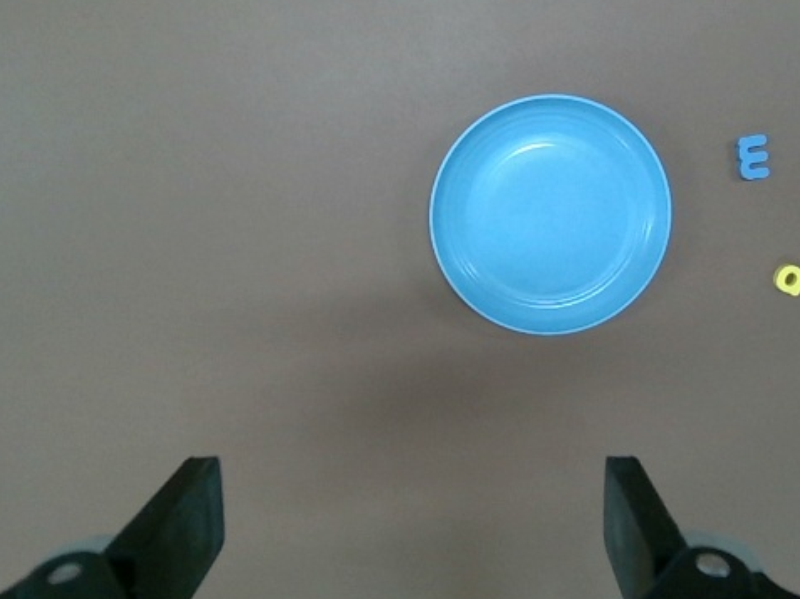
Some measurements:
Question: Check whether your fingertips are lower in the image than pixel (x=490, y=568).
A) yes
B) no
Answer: B

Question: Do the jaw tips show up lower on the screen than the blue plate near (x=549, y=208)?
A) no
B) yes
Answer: B

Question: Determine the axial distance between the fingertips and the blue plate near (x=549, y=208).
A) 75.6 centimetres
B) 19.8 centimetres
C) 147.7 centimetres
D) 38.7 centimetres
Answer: D

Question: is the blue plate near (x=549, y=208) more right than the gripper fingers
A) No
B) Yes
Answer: B

